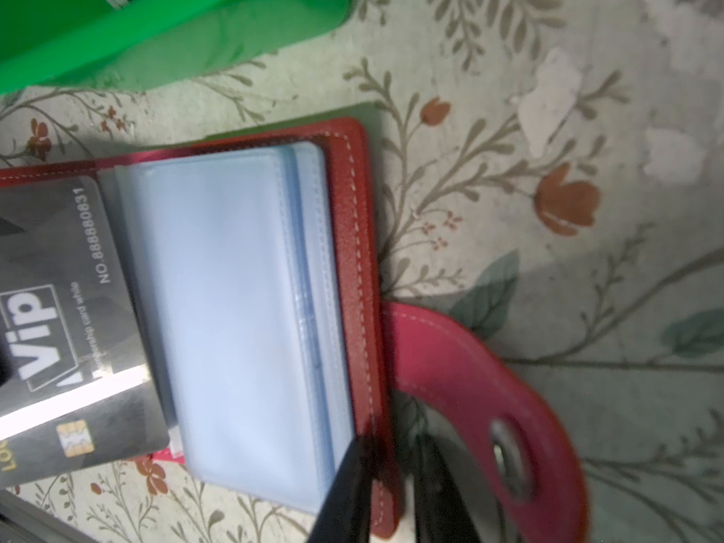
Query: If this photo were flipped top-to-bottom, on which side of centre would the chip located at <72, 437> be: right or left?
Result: Left.
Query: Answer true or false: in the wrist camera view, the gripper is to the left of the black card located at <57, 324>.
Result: False.
